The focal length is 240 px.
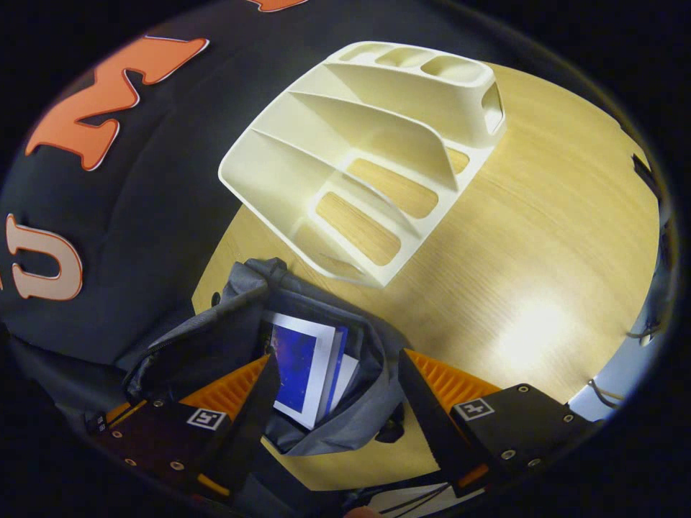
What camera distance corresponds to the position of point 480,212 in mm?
269

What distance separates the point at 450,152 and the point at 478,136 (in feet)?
0.223

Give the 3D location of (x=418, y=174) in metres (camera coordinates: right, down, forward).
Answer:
(0.107, -0.138, 0.303)

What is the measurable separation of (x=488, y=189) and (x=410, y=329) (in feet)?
0.802

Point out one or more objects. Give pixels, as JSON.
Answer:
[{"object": "blue cover", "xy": [298, 366]}]

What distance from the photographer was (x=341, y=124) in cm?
28.1

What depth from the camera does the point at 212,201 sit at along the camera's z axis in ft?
1.641

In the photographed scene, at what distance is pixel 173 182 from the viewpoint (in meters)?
0.381

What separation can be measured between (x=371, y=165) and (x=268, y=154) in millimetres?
167

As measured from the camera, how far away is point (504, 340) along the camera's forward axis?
22.0cm

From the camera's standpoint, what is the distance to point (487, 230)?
0.262m

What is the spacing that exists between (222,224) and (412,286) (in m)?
0.521

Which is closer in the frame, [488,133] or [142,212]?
[488,133]

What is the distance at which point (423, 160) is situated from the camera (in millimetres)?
251

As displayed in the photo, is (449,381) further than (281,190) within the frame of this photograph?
No

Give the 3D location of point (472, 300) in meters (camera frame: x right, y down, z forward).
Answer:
(0.164, 0.058, 0.261)

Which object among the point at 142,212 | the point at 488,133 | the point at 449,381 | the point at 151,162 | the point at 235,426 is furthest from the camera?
the point at 142,212

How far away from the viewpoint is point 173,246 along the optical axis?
479mm
